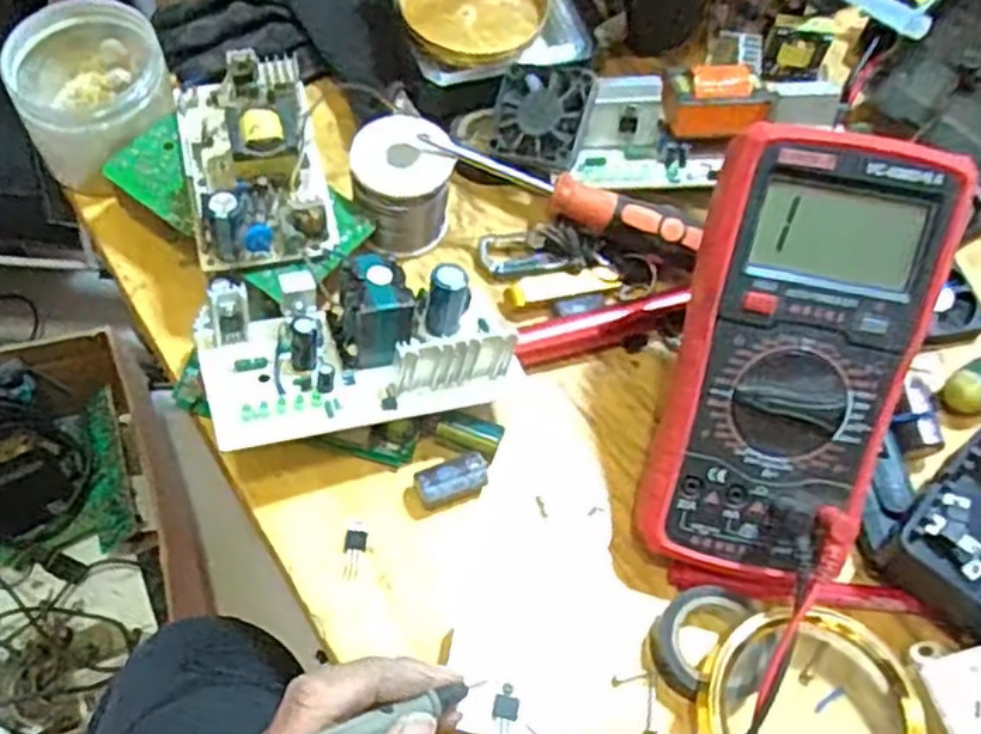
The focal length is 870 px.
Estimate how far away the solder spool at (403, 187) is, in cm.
46.1
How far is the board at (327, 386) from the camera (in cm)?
40.6
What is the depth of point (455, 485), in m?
0.407
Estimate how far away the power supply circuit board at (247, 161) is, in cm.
44.4
